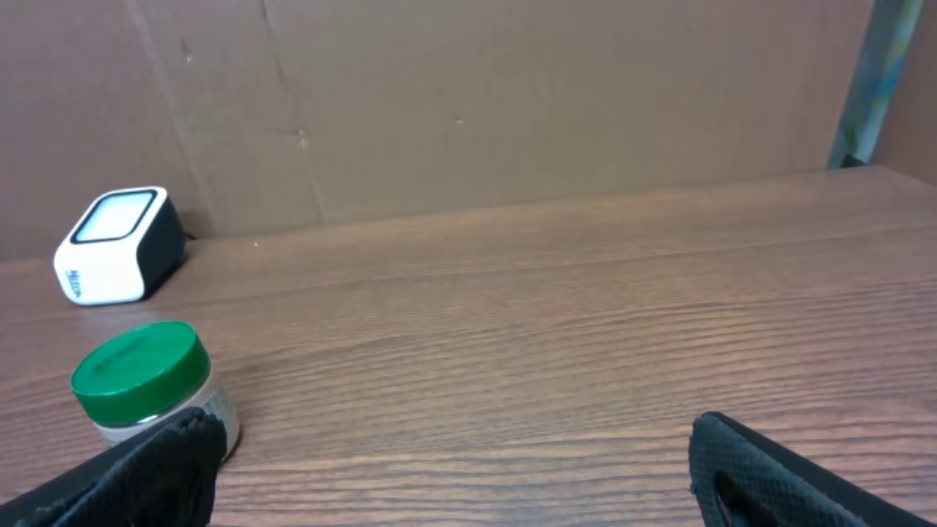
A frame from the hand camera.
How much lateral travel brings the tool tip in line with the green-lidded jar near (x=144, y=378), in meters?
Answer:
0.177 meters left
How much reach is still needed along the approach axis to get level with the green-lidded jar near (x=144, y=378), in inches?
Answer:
5.3 inches
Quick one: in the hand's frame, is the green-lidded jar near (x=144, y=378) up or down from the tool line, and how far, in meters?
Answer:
0.094 meters down
